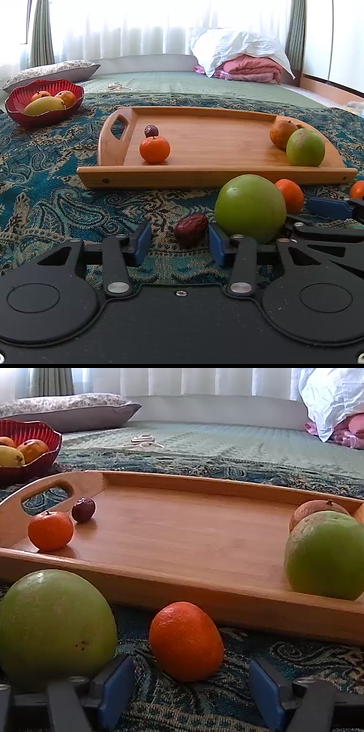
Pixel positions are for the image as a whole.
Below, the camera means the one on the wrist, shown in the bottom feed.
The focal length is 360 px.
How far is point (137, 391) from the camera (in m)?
1.653
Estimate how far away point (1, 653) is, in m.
0.119
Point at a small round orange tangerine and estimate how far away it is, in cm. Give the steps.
Location: (186, 641)
Endpoints: (167, 605), (204, 679)
Size in pixels = sqrt((204 - 167)^2 + (679 - 605)^2) = 83 px
Physical size: about 3.8 cm
Distance = focal length * physical size / size in pixels = 360 * 3.8 / 83 = 16.5 cm
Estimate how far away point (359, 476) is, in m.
0.685
